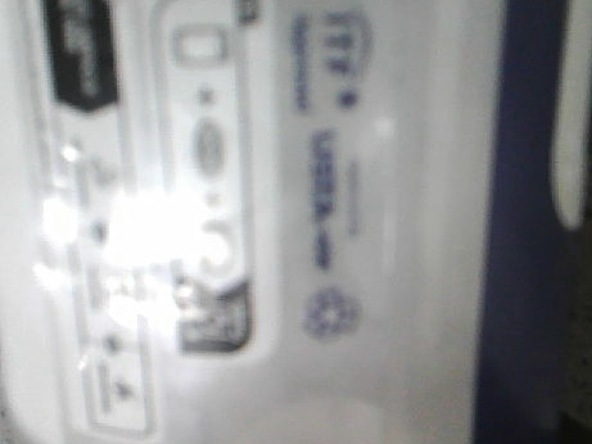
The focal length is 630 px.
Q1. which one is more distant the spot at pixel (x=583, y=389) or the spot at pixel (x=453, y=412)
A1. The spot at pixel (x=583, y=389) is further.

Q2. Compute the norm of the vector from the spot at pixel (x=579, y=263) to the spot at pixel (x=218, y=404). [mm]
A2. About 81 mm.

Q3. Is the spot at pixel (x=364, y=316) or the spot at pixel (x=579, y=263) the nearer one?
A3. The closer one is the spot at pixel (x=364, y=316).

Q4. How much is the distance from the spot at pixel (x=0, y=163) to the spot at pixel (x=364, y=316), in mm?
A4. About 40 mm.

